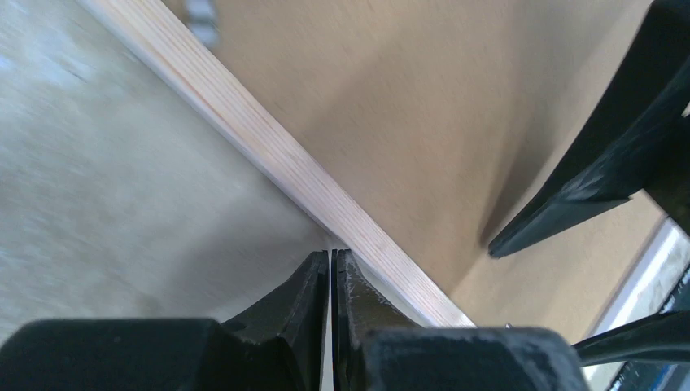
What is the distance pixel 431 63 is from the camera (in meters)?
0.153

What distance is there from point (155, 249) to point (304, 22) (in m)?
0.101

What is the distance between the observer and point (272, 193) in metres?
0.141

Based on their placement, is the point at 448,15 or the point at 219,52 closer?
the point at 219,52

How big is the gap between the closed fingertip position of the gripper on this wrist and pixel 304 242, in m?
0.014

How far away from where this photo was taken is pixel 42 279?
11.3cm

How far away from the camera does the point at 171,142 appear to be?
122 mm

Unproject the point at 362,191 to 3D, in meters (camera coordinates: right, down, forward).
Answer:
(0.005, -0.003, 0.151)

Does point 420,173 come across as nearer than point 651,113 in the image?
No

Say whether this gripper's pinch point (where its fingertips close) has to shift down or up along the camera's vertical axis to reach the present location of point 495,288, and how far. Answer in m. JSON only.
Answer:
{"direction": "down", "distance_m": 0.026}

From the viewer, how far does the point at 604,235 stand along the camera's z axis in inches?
9.62

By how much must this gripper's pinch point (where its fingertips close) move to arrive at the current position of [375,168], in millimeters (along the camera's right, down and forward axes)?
(19, -38, 3)

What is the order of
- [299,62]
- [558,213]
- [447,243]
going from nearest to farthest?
[299,62]
[558,213]
[447,243]

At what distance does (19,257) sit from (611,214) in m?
0.319

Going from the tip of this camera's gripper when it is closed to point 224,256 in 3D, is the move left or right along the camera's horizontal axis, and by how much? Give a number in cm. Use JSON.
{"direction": "left", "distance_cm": 4.2}

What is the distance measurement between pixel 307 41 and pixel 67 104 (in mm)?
82

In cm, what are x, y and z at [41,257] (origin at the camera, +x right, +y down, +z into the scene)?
(-10.0, 1.9, 11.2)

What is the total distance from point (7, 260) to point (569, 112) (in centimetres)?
26.2

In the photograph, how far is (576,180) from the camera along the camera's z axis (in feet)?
0.455

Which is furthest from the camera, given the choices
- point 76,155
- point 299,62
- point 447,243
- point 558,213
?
point 447,243

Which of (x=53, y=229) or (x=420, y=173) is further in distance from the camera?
(x=420, y=173)

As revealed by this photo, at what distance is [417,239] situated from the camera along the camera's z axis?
0.168 metres

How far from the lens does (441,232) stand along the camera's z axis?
0.173 m

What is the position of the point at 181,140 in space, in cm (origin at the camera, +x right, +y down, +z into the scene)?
(-6.0, -2.1, 12.3)

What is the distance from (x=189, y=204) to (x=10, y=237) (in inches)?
2.02

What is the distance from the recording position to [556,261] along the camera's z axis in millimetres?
222

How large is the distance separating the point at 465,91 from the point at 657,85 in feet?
0.228
